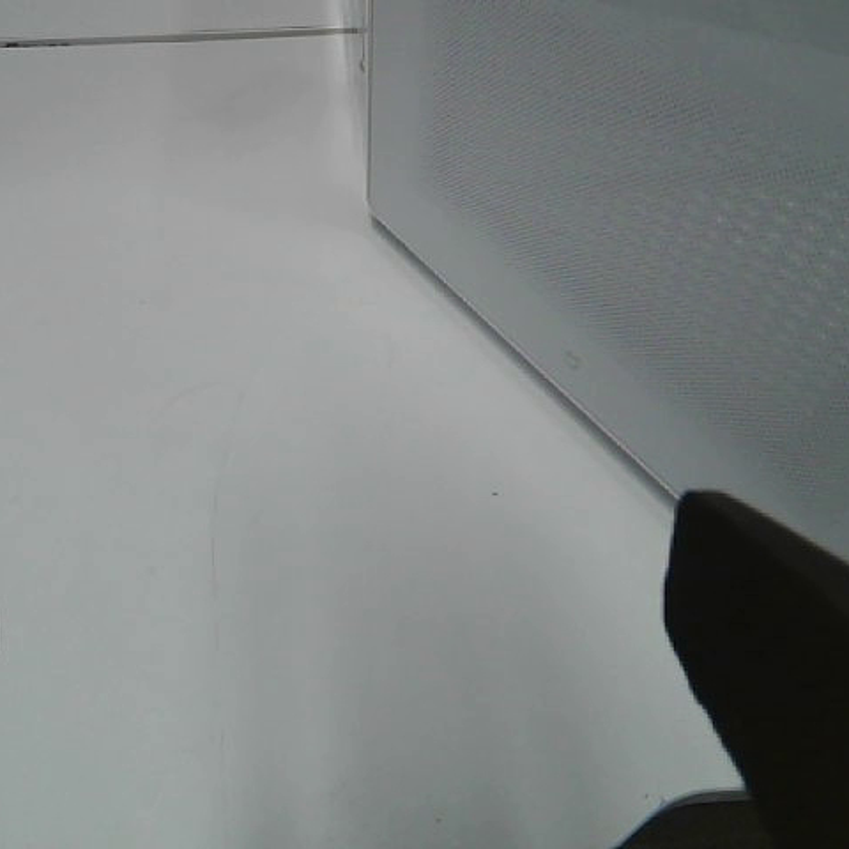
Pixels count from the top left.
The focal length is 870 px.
Figure out whether the microwave at 653,213 lies left or right of the hand. Use a full sentence.
=> For alignment with the microwave at 653,213, the direction of travel is right.
How much more forward travel do the fingers need to be level with the microwave at 653,213, in inches? Use a full sentence.
=> Along the tool axis, the microwave at 653,213 sits beyond the tool tip by 9.5 inches.
Should the gripper go up or down in the onboard camera view so it's aimed squarely at the microwave at 653,213? Use a full sentence.
=> Per the wrist feed, pointing the jaws at the microwave at 653,213 needs a move up.
